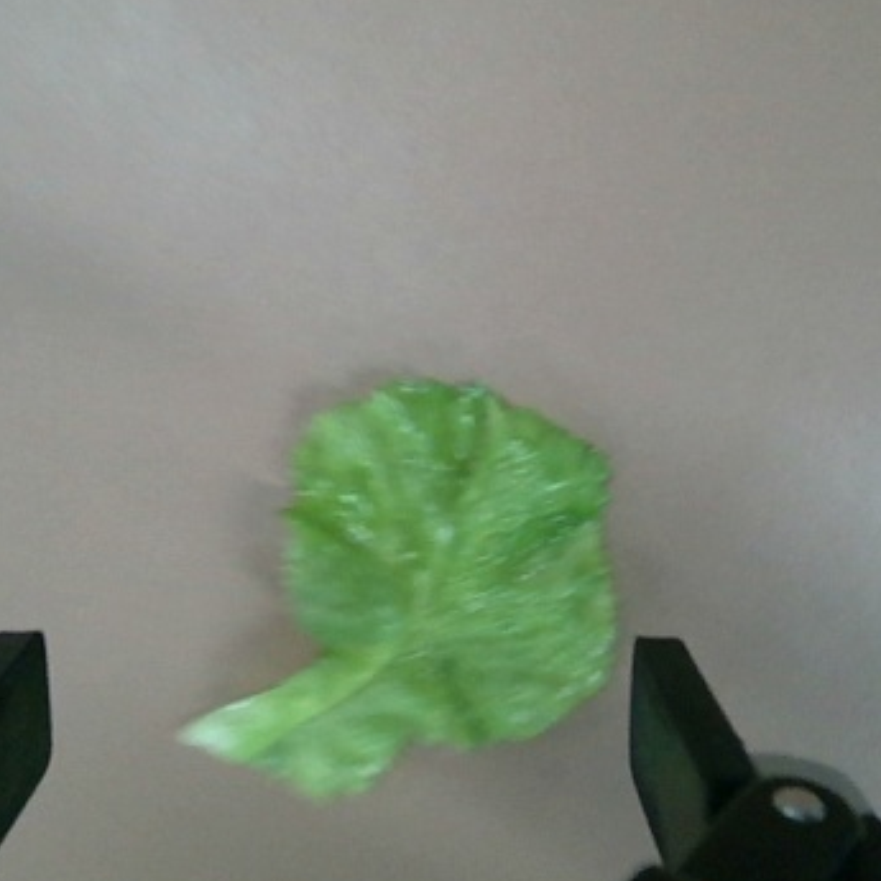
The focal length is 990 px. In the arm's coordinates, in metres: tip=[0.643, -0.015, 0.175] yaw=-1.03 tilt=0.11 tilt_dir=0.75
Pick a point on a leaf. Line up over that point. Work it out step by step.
Leaf: pixel (448, 568)
Spot straight below the gripper: (384, 512)
Offset right in the image ~ 0.021 m
Offset up in the image ~ -0.020 m
Image right, in the arm's axes = (cos(yaw), sin(yaw)) = (cos(-1.03), sin(-1.03)) = (0.515, -0.857)
Image up, in the arm's axes = (-sin(yaw), cos(yaw)) = (0.857, 0.515)
Move = offset right * image right + offset up * image up = 0.021 * (0.515, -0.857) + (-0.020) * (0.857, 0.515) = (-0.006, -0.028) m
Goal = tip + move = (0.643, -0.015) + (-0.006, -0.028) = (0.637, -0.043) m
Length of the move = sqrt((-0.006)**2 + (-0.028)**2) = 0.029 m
Lined up before moving (within 0.02 m)? 0.029 >= 0.02, so no
